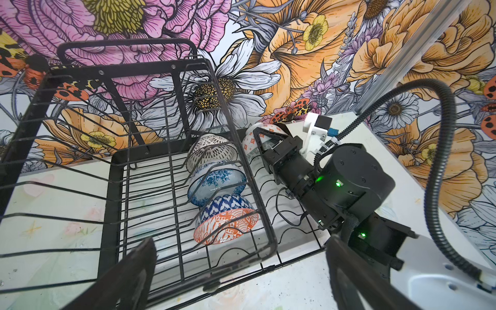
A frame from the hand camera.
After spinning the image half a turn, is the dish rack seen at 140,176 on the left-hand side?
no
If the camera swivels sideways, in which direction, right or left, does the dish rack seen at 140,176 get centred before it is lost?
left
